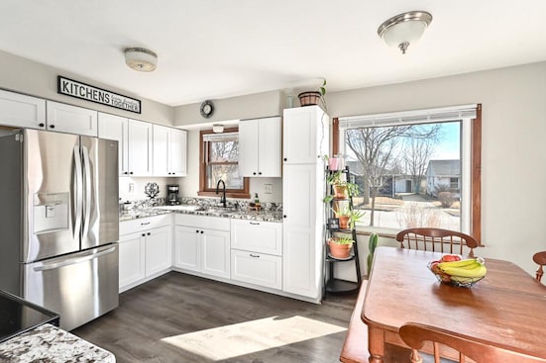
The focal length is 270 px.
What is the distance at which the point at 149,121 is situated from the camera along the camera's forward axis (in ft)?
11.9

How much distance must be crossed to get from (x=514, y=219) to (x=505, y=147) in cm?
70

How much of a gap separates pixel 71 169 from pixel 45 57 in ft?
3.47

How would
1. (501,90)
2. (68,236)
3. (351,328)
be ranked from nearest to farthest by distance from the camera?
(351,328)
(68,236)
(501,90)

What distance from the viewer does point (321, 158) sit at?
3.07 meters

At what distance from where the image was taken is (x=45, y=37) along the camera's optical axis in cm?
198

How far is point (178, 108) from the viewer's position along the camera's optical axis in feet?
13.1

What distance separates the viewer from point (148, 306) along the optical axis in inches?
109

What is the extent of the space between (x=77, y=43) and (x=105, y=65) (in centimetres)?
45

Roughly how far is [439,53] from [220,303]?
3.17m

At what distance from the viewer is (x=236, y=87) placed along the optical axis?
10.5 feet

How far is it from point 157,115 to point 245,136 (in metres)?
1.35

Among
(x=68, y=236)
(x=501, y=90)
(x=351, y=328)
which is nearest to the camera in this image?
(x=351, y=328)

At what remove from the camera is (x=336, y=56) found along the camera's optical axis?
2.43 metres

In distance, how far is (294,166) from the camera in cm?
303

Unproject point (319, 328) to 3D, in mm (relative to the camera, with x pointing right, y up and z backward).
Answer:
(408, -1315, -2449)

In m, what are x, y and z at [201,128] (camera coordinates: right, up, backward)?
(-1.12, 0.84, -4.14)

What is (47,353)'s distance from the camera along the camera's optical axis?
66 centimetres

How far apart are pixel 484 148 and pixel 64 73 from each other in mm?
4314

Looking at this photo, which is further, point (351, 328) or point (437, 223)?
point (437, 223)

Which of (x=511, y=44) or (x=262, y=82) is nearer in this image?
(x=511, y=44)

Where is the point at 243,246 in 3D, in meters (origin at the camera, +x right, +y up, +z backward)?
(-0.37, -0.79, -3.25)
